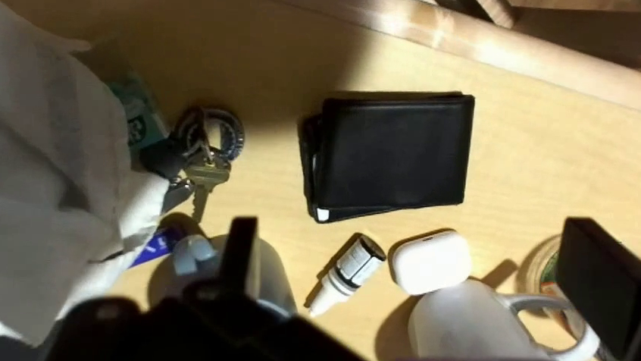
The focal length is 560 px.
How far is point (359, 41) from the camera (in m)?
0.372
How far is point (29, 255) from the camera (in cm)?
26.9
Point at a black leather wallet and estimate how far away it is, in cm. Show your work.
Position in the image: (384, 145)
Endpoints: (303, 162), (469, 150)
Apparent size = sqrt((469 - 303)^2 + (162 - 150)^2) = 166 px
Real size: about 11.7 cm
Depth = focal length * real size / apparent size = 560 * 11.7 / 166 = 39.5 cm
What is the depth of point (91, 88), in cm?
27.4
